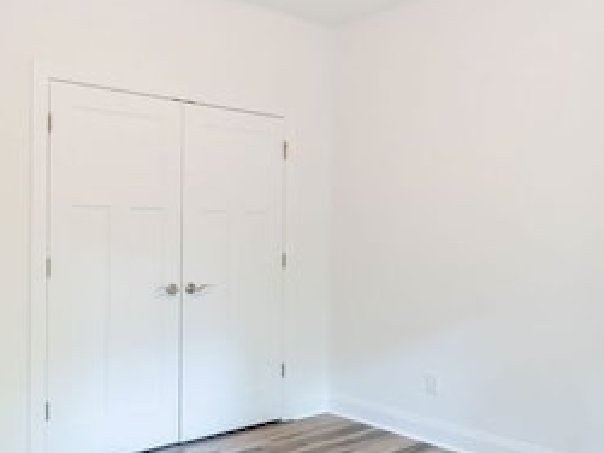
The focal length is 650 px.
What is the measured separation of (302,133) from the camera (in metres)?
4.50

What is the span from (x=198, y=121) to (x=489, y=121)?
5.64 ft

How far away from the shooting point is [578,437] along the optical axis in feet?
11.2

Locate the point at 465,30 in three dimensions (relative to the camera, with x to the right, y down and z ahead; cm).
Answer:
(97, -118, 385)

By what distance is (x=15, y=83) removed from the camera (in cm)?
317

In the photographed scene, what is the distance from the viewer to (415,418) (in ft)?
13.5

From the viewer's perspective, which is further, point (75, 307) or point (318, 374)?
point (318, 374)

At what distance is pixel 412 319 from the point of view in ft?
13.6

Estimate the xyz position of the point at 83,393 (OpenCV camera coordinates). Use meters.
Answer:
(-1.18, 0.88, 3.49)

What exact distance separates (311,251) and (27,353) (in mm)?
2026

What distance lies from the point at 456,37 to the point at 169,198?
6.45 ft

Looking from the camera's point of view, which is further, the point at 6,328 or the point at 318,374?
the point at 318,374

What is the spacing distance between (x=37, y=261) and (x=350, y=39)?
259 cm

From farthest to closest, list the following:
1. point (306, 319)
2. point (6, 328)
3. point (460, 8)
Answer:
point (306, 319), point (460, 8), point (6, 328)

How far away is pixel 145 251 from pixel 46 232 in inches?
23.2

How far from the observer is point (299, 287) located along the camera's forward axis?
14.9ft

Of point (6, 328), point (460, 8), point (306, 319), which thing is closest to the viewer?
point (6, 328)

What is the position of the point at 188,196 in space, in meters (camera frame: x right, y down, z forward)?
(-0.69, -0.19, 3.91)

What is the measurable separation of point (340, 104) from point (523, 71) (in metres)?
1.41

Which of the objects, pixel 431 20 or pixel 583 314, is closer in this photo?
pixel 583 314

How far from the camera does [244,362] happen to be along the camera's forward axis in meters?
4.23

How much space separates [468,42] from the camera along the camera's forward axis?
12.6 feet

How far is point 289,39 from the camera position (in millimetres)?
4383
